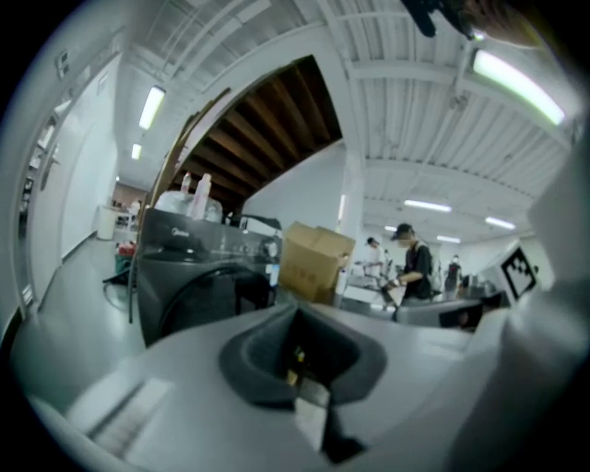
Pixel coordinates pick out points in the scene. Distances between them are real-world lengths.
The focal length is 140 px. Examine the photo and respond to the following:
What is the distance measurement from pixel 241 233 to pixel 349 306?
27.28 inches

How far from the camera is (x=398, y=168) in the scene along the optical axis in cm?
193.9

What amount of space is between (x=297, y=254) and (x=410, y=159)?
101.04 inches

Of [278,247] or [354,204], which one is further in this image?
[354,204]

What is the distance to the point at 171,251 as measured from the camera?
0.29 metres

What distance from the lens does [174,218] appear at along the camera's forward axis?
11.73 inches

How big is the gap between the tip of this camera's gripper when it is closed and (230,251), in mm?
408

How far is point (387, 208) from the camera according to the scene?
12.843 ft

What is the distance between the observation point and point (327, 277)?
3.423 ft

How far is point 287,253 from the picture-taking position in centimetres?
121.9

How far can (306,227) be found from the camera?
4.312 feet

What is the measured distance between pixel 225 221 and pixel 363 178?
2604 mm

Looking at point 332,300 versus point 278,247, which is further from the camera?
point 332,300

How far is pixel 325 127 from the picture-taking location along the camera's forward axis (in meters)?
1.54

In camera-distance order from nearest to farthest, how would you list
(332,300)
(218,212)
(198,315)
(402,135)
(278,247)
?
1. (198,315)
2. (278,247)
3. (332,300)
4. (218,212)
5. (402,135)

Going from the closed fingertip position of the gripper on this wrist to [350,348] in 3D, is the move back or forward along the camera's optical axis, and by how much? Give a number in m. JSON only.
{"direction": "back", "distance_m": 0.058}

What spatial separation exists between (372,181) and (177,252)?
3601 millimetres

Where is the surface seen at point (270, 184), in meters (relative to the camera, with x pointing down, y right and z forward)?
(-0.880, -0.435, 2.256)

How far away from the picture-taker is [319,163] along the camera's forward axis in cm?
193.2

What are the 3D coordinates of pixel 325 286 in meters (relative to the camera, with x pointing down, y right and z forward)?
(0.396, 0.235, 1.047)

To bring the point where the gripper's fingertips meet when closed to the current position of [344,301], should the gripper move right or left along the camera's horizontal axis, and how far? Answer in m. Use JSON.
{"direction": "right", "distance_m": 0.291}

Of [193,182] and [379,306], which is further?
[193,182]

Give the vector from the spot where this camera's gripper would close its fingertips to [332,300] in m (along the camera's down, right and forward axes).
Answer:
(0.344, 0.217, 0.692)

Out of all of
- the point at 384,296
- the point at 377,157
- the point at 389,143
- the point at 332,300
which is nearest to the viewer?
the point at 332,300

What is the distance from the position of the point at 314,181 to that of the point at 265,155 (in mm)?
796

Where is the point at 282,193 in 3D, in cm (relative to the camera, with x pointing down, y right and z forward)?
(-69.2, -21.7, 214.7)

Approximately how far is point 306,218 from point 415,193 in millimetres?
3017
